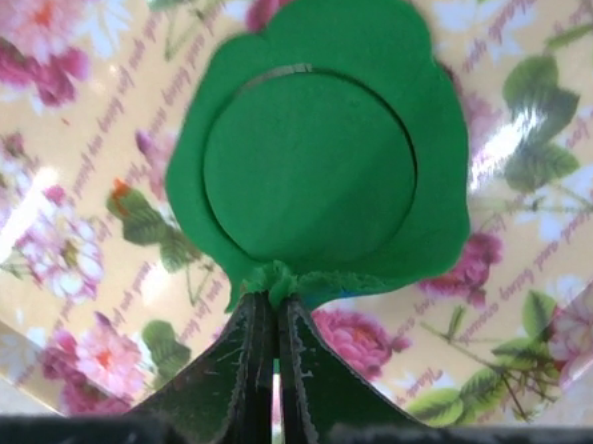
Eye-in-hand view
How broad is the cut wrapper?
a) 5.9 inches
b) 3.7 inches

b

Give the depth of the floral mat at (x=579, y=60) relative to the camera.
a) 5.8 inches
b) 10.9 inches
c) 3.1 inches
d) 1.6 inches

a

dist the dough at (x=332, y=20) to the floral mat?
a) 4.8 inches
b) 1.3 inches
c) 2.5 inches
d) 0.7 inches

c

What's the actual width across the dough?
a) 3.7 inches
b) 1.7 inches
c) 0.8 inches

a

Compute the depth of the cut wrapper in camera coordinates.
a) 12.9 inches
b) 3.3 inches
c) 6.5 inches

c

